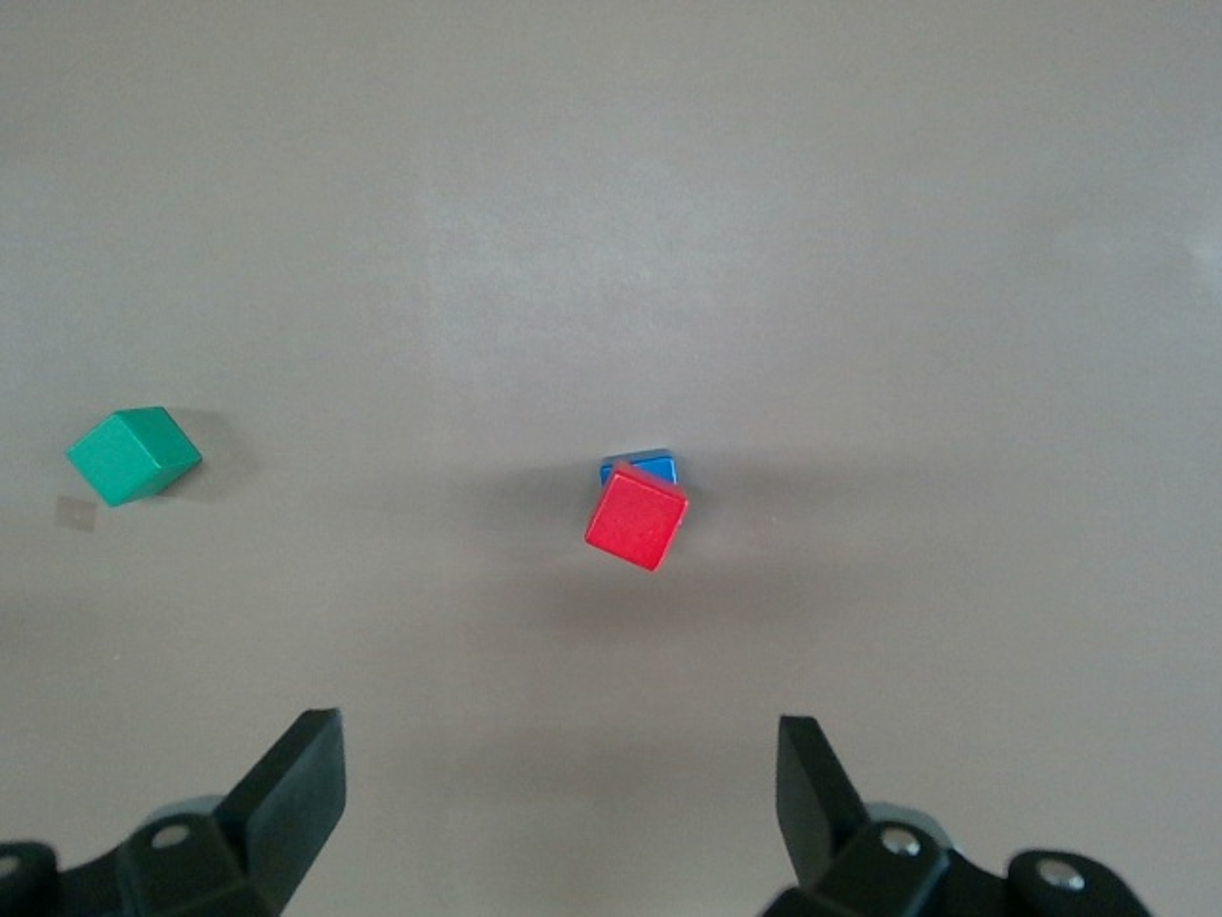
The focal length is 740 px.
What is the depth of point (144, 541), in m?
0.559
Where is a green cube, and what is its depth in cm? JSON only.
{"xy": [138, 449], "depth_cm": 49.9}
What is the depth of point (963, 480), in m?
0.538
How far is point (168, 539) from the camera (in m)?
0.558
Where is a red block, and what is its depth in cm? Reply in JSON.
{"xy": [638, 514], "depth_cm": 44.6}
